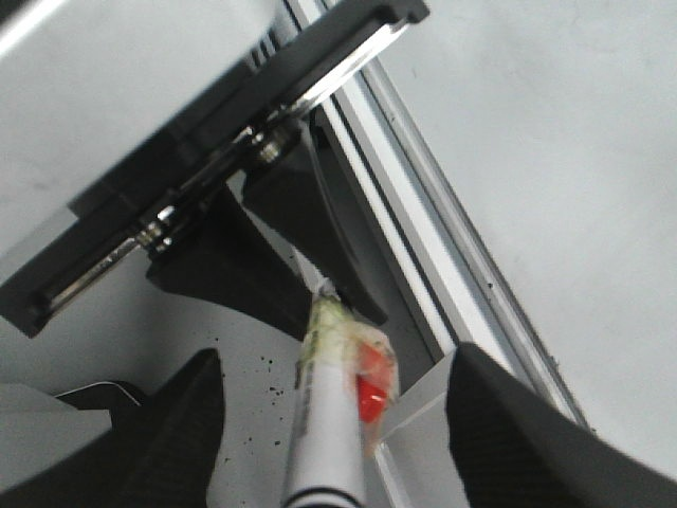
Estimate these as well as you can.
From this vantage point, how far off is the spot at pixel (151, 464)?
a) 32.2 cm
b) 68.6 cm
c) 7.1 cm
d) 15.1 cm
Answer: c) 7.1 cm
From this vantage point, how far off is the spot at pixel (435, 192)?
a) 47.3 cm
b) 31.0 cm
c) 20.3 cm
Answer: b) 31.0 cm
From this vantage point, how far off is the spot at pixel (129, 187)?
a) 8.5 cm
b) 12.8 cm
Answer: b) 12.8 cm
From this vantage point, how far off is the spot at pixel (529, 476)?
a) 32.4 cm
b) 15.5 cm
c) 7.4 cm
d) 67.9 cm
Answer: c) 7.4 cm
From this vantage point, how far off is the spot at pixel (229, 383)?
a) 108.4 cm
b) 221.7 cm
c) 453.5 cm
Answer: a) 108.4 cm
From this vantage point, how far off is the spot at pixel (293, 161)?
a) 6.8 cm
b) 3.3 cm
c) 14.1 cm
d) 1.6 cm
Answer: c) 14.1 cm
